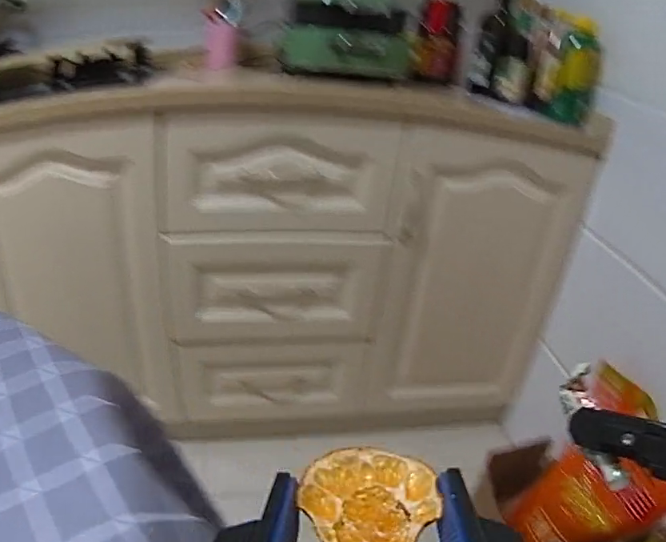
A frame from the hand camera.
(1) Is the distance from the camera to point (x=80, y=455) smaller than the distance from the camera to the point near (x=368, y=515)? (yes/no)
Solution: No.
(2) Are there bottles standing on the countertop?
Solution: Yes, there are bottles standing on the countertop.
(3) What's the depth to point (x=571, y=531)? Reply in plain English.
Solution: Looking through the camera, point (x=571, y=531) is about 0.719 m away.
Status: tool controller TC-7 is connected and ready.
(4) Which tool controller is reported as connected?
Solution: The connected tool controller is TC-7.
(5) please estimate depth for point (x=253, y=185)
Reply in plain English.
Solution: Point (x=253, y=185) is at a depth of 0.817 m.
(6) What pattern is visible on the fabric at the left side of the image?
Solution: A checked pattern
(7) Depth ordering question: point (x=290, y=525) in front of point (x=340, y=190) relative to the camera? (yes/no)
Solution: Yes.
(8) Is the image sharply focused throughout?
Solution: No, the image is noticeably blurred, particularly around the cabinets and countertop.
